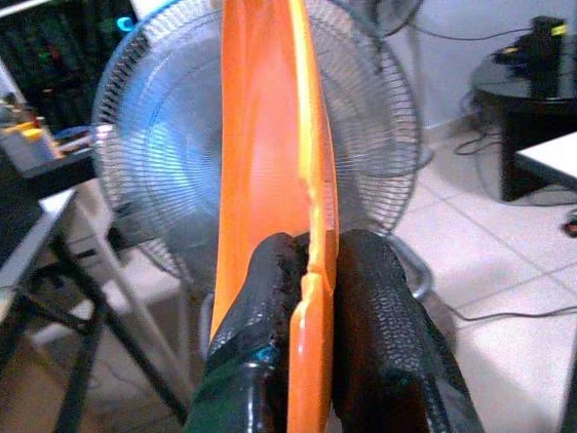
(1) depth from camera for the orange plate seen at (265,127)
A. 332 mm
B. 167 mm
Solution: B
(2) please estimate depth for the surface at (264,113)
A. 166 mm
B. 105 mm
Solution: A
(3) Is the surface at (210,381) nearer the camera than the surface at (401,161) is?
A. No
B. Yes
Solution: B
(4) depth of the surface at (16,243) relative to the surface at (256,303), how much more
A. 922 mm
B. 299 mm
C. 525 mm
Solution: C
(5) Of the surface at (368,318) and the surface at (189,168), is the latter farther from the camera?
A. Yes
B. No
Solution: A
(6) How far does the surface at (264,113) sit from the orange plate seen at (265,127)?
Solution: 6 mm
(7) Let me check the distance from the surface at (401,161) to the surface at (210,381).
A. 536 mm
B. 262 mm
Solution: A
